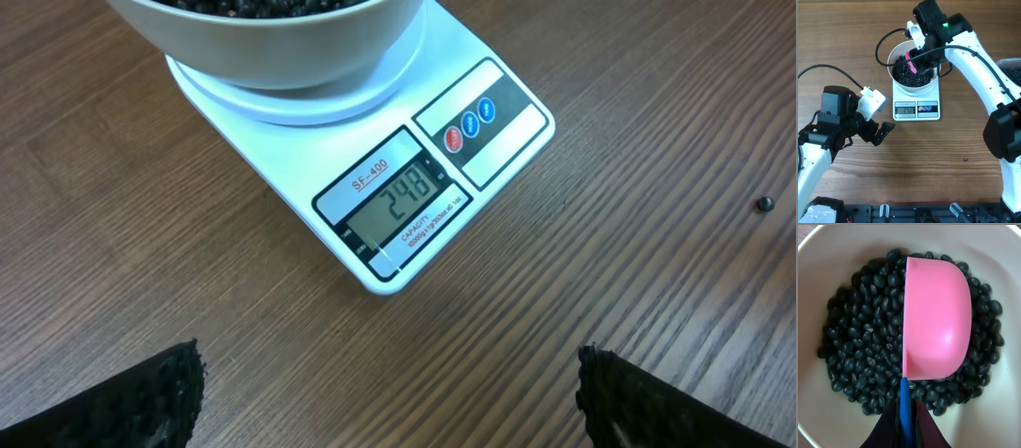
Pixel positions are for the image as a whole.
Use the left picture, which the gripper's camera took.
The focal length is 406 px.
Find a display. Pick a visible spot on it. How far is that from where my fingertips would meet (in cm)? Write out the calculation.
Where the fingertips would meet: at (395, 367), depth ≈ 9.5 cm
Display: at (400, 198), depth ≈ 21.0 cm
Ahead = object depth − fingertip depth = 21.0 − 9.5 = 11.5 cm
Right of the fingertips ≈ 0.2 cm
Down from the fingertips ≈ -4.8 cm
Total distance = √(ahead² + right² + down²) = √(11.5² + 0.2² + (-4.8)²) = 12.5 cm
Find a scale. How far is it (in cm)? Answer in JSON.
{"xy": [516, 137], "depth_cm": 23.3}
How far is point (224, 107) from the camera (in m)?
0.208
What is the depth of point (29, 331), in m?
0.187
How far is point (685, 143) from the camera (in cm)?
27.0
